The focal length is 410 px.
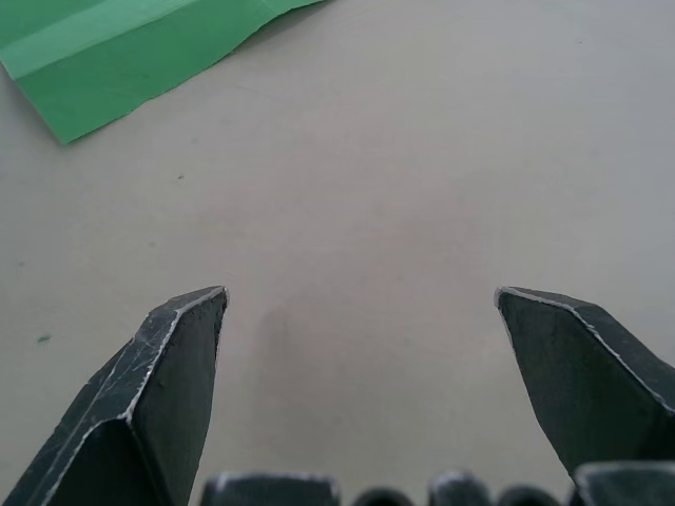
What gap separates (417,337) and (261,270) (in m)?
0.05

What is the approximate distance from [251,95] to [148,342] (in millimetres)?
129

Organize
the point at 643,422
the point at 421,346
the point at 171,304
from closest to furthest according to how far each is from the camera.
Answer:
the point at 643,422
the point at 171,304
the point at 421,346

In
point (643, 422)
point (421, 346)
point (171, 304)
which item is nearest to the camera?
point (643, 422)

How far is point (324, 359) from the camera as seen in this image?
12.0 centimetres

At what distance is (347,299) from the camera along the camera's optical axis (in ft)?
0.42

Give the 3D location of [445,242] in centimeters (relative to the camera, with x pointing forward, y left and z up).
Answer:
(13.9, -3.6, 0.2)

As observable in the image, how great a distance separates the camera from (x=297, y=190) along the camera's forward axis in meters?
0.15

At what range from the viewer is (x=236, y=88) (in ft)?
0.56

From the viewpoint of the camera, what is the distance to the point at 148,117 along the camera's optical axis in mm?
166

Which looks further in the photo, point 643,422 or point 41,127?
point 41,127

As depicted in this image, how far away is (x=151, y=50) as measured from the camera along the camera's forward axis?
0.545 feet

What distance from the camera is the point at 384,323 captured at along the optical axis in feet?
0.41

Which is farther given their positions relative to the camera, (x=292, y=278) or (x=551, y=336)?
(x=292, y=278)

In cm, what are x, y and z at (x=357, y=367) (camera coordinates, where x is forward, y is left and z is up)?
(11.9, -0.6, -3.4)

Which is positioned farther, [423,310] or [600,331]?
[423,310]

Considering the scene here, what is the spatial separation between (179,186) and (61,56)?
73 mm

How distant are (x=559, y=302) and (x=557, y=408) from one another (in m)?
0.02

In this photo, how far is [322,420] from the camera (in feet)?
0.36

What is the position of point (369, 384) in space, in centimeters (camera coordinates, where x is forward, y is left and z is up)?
(11.6, -0.9, -3.8)

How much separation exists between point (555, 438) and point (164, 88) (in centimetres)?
17.8

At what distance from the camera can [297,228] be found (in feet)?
0.46

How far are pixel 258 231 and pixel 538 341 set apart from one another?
0.09 metres
